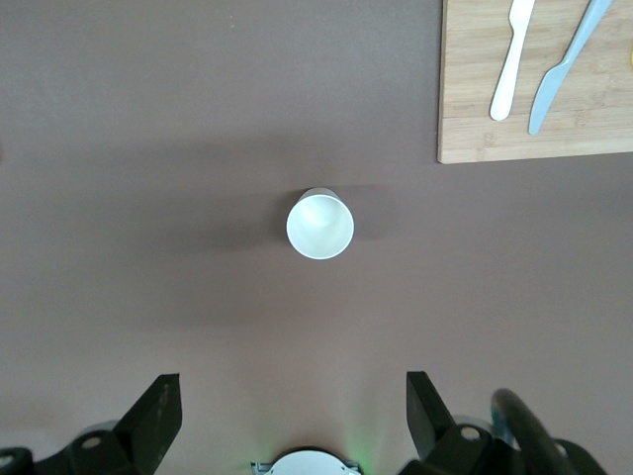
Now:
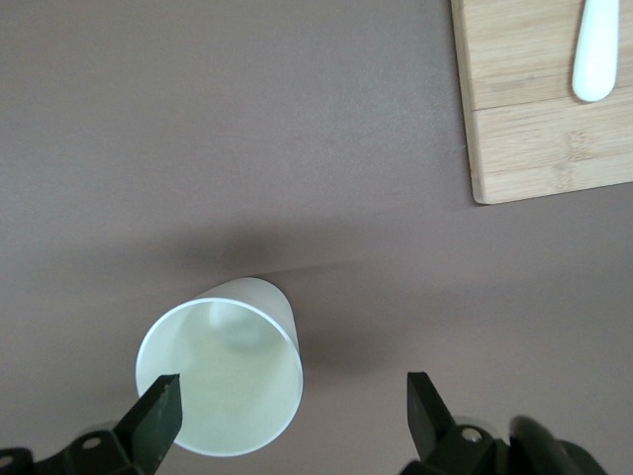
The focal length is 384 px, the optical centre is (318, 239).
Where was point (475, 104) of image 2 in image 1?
[443, 114]
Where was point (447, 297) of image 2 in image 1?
[417, 206]
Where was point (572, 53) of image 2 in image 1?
[493, 95]
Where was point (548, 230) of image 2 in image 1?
[471, 178]
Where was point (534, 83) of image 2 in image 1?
[473, 107]
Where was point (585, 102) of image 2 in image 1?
[494, 120]
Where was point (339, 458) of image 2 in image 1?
[353, 280]
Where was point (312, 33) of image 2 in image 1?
[369, 67]
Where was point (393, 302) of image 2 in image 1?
[390, 206]
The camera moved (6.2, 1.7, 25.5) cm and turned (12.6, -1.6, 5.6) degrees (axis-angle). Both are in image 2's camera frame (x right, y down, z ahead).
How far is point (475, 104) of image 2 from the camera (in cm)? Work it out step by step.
In image 1: (443, 114)
Lens distortion: small
With the camera's turn undone = (443, 114) rotated by (-12.6, 1.6, -5.6) degrees = (440, 190)
Disparity in y = 190 - 104 = 86 px
Pixels from centre = 190 - 239 = -49 px
Depth = (focal length × move down - pixels from centre × move ahead) / disparity = (384 × 1.7 - (-49) × 25.5) / 86 = (652.8 - (-1249.5)) / 86 = 1902.3 / 86 = 22.1 cm
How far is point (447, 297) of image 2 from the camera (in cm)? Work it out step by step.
In image 1: (417, 206)
Lens distortion: small
With the camera's turn undone = (417, 206) rotated by (-12.6, 1.6, -5.6) degrees = (429, 281)
Disparity in x = 429 - 447 = -18 px
Pixels from centre = 429 - 318 = 111 px
Depth = (focal length × move right - pixels from centre × move ahead) / disparity = (384 × 6.2 - 111 × 25.5) / (-18) = (2380.8 - 2830.5) / (-18) = -449.7 / (-18) = 25.0 cm
